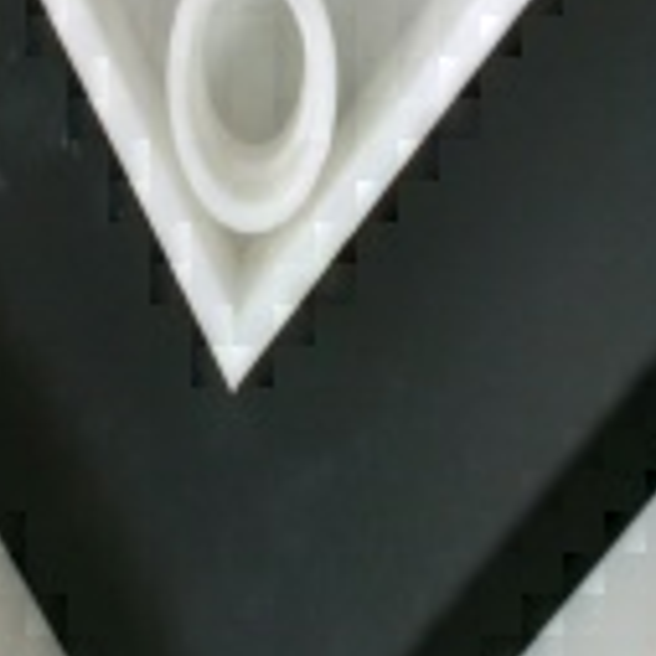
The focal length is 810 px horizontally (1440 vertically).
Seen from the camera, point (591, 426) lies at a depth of 20.1 centimeters.
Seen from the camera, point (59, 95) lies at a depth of 17.6 centimeters.
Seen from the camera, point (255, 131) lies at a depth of 17.3 centimeters.
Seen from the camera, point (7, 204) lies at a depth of 17.9 centimeters.
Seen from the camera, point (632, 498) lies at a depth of 20.5 centimeters.
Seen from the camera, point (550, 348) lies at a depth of 19.6 centimeters.
